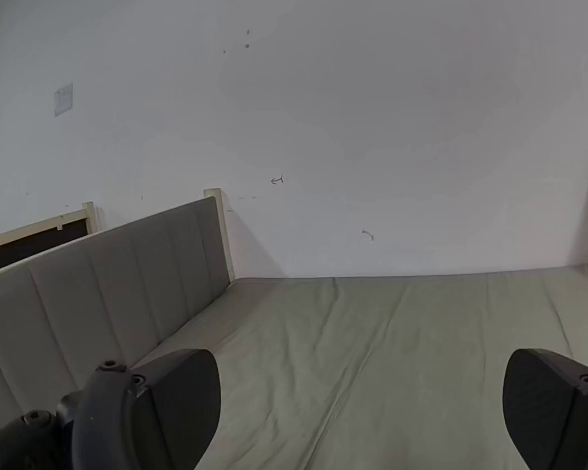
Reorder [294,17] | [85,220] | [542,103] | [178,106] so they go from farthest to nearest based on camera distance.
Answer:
[85,220] → [178,106] → [294,17] → [542,103]

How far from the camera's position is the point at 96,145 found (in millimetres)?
1462

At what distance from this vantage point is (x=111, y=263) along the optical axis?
74.2 cm

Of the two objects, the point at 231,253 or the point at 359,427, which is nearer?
the point at 359,427

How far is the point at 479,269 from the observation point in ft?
3.417

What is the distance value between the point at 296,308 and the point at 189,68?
3.460 feet

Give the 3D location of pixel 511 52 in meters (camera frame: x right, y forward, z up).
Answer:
(0.736, 0.794, 0.649)

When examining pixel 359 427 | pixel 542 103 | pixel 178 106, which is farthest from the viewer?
pixel 178 106

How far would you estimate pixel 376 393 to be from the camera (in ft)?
1.895

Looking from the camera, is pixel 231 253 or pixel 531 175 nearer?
pixel 531 175

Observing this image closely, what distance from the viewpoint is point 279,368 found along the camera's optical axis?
2.326 ft

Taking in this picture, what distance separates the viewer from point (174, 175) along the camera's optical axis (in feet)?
4.397

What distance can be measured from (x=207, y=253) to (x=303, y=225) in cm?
38.0

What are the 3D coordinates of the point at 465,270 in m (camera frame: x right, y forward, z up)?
(0.636, 1.060, -0.143)

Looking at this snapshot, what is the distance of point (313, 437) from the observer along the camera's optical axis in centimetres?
49.6

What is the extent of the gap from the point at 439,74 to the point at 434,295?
2.495 ft

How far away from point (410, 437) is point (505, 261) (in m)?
0.854

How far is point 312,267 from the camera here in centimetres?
124.6

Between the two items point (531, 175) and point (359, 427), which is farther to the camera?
point (531, 175)

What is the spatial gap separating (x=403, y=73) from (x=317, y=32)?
1.168 feet

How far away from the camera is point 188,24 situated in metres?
1.138

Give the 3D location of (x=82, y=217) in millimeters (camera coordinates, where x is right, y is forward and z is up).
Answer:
(-1139, 1469, 70)

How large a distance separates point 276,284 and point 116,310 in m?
0.620
